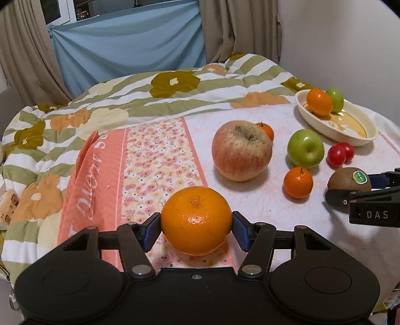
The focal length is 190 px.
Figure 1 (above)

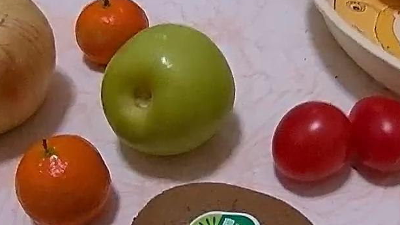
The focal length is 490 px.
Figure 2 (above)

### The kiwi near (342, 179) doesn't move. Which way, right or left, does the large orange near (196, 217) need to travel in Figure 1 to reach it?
Right

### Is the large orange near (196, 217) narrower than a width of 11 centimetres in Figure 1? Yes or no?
Yes

